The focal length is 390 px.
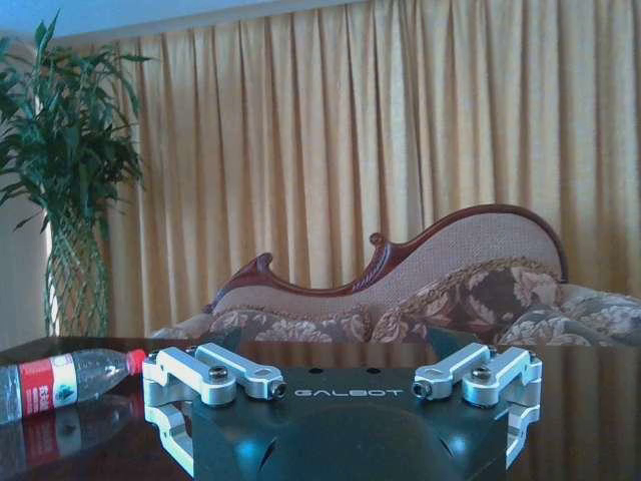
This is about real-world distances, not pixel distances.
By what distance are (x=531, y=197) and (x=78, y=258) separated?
2.515 metres

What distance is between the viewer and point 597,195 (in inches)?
84.38

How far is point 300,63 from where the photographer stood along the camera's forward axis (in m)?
2.429

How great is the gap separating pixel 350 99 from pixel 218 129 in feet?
2.855

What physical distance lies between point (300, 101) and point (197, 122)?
2.317 ft

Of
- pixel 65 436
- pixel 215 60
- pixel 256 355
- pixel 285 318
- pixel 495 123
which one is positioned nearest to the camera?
pixel 65 436

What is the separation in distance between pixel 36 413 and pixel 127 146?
1.923 metres

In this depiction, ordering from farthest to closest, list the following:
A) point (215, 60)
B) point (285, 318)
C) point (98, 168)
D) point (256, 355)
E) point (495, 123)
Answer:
point (215, 60)
point (495, 123)
point (98, 168)
point (285, 318)
point (256, 355)

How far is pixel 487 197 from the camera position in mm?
2244

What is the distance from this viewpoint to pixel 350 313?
172.3 cm

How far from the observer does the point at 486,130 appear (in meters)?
2.231

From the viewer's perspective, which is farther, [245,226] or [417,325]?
[245,226]

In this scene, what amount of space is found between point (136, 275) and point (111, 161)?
3.142 ft

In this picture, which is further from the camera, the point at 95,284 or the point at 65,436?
the point at 95,284

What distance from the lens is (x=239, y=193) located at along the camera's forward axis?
255.5cm

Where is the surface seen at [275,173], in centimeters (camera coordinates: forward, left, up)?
(249.9, 25.3, 43.7)

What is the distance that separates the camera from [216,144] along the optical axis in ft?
8.409

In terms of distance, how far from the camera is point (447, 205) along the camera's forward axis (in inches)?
91.76

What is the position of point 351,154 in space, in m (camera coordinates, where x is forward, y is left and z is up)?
(2.385, -0.216, 0.534)

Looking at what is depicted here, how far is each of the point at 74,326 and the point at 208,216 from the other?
39.50 inches

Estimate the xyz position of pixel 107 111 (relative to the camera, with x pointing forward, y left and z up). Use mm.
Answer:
(2128, 1139, 716)

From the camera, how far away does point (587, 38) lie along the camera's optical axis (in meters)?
2.123
